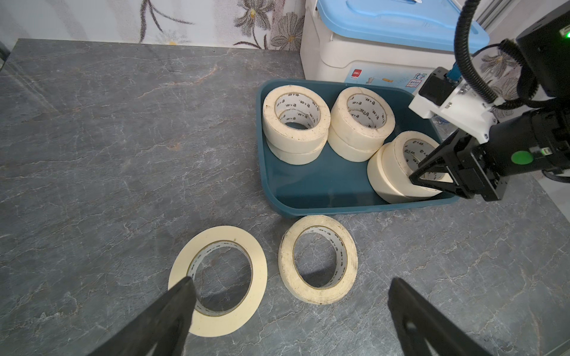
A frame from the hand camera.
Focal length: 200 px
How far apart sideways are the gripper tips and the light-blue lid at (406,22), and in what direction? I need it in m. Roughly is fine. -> right by 0.20
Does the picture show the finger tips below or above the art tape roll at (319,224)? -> below
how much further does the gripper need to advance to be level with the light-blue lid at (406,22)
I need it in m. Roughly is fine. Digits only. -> 0.35
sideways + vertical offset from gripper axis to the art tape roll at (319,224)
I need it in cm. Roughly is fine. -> right by 5, down by 11
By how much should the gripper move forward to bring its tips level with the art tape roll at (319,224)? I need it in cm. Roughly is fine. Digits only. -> 17
